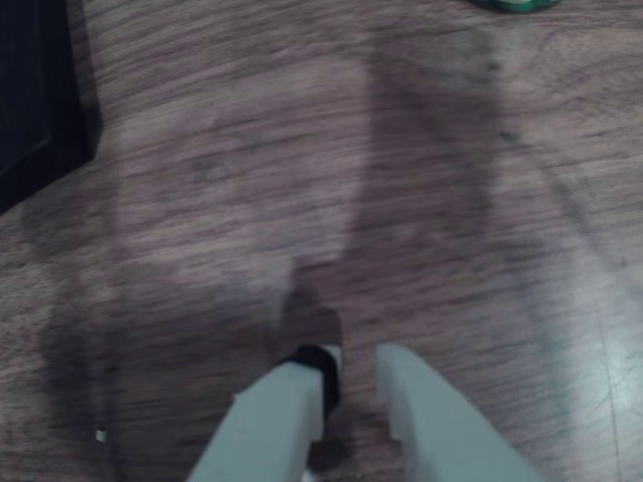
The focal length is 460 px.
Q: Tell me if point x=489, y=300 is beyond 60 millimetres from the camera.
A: yes
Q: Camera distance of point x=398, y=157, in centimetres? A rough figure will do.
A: 13 centimetres
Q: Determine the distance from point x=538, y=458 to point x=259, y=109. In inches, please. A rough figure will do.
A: 5 inches
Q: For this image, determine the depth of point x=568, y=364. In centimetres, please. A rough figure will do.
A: 11 centimetres
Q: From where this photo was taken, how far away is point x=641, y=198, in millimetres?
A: 115 millimetres
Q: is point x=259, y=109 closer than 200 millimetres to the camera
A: yes
